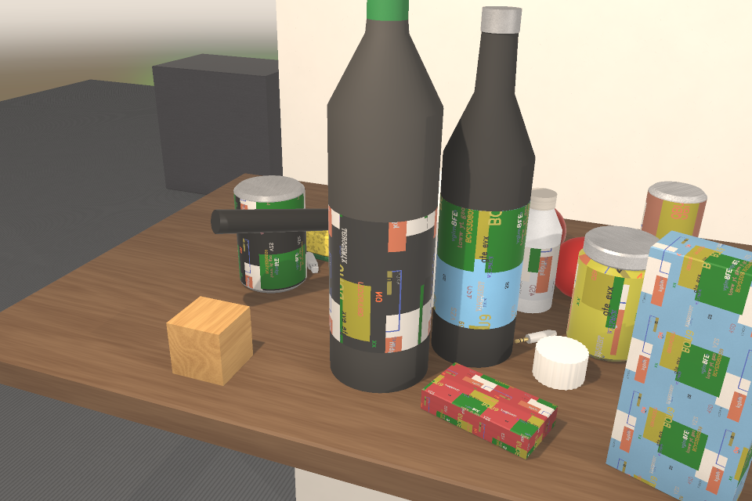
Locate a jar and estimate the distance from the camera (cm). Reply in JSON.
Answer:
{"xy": [609, 290], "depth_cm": 58.9}

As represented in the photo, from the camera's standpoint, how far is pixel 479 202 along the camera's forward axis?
543 mm

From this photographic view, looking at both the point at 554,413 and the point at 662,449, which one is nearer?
the point at 662,449

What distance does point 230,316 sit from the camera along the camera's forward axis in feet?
1.91

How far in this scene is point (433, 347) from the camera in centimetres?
63.2

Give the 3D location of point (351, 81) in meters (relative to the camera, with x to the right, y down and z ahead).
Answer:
(-0.018, -0.121, 0.486)

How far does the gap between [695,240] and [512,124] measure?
0.17 meters

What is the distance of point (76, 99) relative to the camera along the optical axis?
17.972 feet

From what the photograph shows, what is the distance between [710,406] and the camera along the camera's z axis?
0.43 meters

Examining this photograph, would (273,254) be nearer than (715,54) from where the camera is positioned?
Yes

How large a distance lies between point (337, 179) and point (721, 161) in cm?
71.2

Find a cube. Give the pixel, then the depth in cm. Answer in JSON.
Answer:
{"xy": [210, 340], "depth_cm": 56.0}

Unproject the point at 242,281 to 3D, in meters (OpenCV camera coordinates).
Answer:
(-0.145, 0.033, 0.736)

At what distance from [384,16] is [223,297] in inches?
14.29

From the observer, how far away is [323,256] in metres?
0.80

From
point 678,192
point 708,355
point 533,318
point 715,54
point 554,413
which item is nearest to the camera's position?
point 708,355

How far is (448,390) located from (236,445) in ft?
0.57

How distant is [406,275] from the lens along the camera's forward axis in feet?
1.74

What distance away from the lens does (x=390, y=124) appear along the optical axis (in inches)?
18.73
